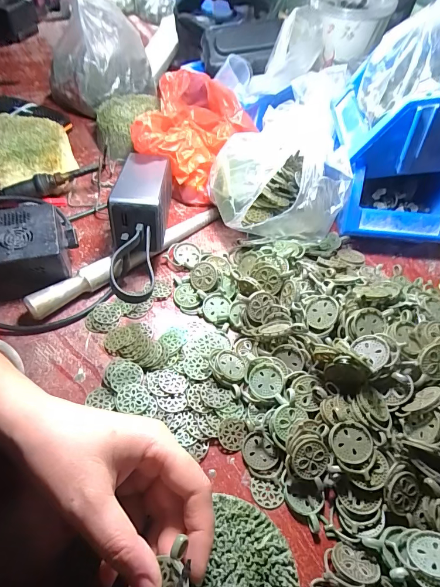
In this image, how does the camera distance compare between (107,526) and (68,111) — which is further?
(68,111)

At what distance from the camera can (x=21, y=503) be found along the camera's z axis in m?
0.21

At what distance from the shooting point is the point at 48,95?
22.44 inches

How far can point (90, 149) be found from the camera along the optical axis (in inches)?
19.60

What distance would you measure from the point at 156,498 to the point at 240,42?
1.681 feet

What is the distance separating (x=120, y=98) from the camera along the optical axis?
505 millimetres

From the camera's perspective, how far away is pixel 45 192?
403mm

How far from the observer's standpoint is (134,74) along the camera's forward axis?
517 millimetres

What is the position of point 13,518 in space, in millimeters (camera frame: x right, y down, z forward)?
(-143, 157, 206)

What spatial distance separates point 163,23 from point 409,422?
0.81m

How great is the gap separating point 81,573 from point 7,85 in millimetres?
687

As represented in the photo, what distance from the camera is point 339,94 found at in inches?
17.86

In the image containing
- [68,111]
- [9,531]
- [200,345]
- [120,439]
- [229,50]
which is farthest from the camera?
[68,111]

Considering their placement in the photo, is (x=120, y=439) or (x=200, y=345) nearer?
(x=120, y=439)

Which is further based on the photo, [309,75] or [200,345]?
[309,75]

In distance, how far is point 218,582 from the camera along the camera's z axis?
0.585 ft

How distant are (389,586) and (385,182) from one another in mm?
388

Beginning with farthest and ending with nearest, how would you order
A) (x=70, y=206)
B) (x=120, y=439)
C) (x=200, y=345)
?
(x=70, y=206), (x=200, y=345), (x=120, y=439)

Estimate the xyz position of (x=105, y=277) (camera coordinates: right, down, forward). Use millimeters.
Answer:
(-115, -12, 338)

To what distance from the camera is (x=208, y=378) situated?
0.28m

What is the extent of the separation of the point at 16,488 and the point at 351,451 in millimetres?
241

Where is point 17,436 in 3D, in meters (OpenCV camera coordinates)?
(-0.110, 0.078, 0.168)

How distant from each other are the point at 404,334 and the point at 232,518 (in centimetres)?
19.8
